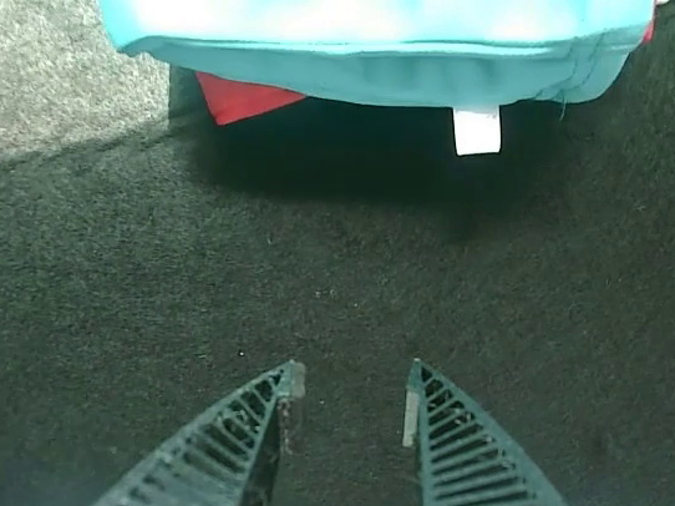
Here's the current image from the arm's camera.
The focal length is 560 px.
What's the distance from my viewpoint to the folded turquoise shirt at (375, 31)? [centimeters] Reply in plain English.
The camera sees the folded turquoise shirt at (375, 31) at a depth of 15.7 centimeters.

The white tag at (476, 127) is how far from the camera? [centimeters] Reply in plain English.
From the lens, the white tag at (476, 127) is about 18.1 centimeters away.

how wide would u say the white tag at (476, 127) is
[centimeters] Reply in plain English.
From the image, the width of the white tag at (476, 127) is estimated at 1.5 centimeters.

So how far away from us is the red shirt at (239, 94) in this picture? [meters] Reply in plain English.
The red shirt at (239, 94) lies at roughly 0.178 meters from the camera.

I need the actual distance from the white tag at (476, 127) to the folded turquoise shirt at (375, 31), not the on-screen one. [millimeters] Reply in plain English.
A string stretched from the white tag at (476, 127) to the folded turquoise shirt at (375, 31) would measure 46 millimeters.

